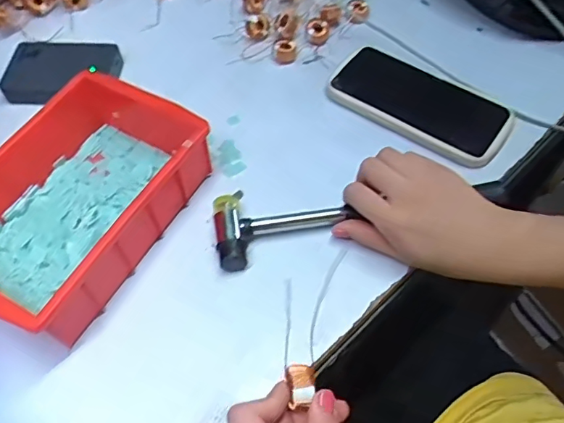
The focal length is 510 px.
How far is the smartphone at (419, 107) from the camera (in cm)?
48.2
